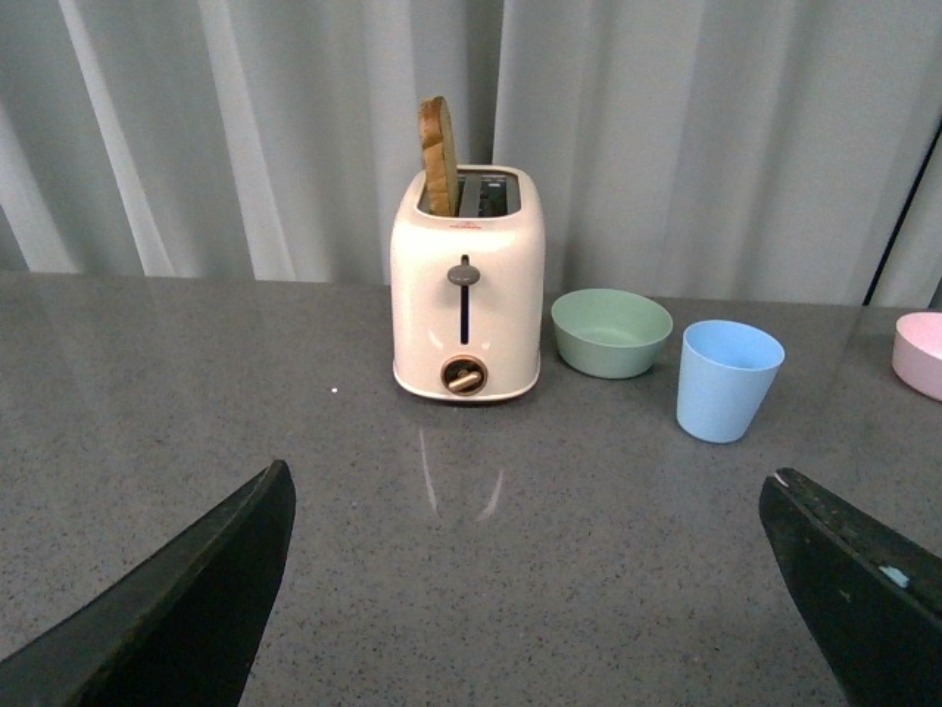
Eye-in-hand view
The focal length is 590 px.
- Which vertical direction in the frame gets the toaster over to the brown slice?
- Up.
- Judging by the picture, is the gripper right of the brown slice or left of it?
- Right.
- Hey, the gripper's getting a bit close to the toaster — which way should it scoot sideways to back off?
- Right.
- After a forward step of 20 cm, would the gripper's fingertips sit beyond the toaster?
- No.
